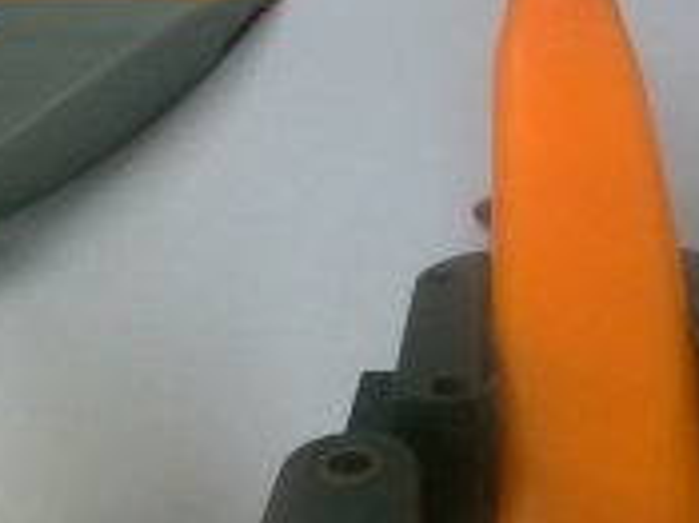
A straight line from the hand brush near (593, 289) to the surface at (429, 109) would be 15.8 centimeters long.
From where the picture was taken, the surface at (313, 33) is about 28.5 centimeters away.
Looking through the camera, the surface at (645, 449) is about 7.5 centimeters away.
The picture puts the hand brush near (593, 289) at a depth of 8.4 centimeters.
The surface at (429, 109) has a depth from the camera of 23.5 centimeters.
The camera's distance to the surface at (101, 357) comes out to 23.7 centimeters.
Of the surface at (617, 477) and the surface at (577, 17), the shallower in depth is the surface at (617, 477).
